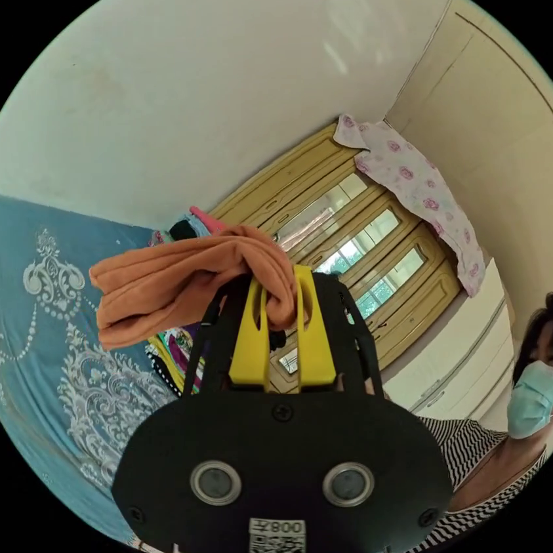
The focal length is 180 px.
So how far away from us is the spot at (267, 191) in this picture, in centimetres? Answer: 169.2 centimetres or so.
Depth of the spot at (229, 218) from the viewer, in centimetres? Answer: Looks like 172.7 centimetres.
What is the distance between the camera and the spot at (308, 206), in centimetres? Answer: Around 167.6 centimetres.
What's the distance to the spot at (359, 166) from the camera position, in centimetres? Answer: Roughly 157.5 centimetres from the viewpoint.
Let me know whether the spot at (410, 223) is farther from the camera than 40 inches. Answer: Yes
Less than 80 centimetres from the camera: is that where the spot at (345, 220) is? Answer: No
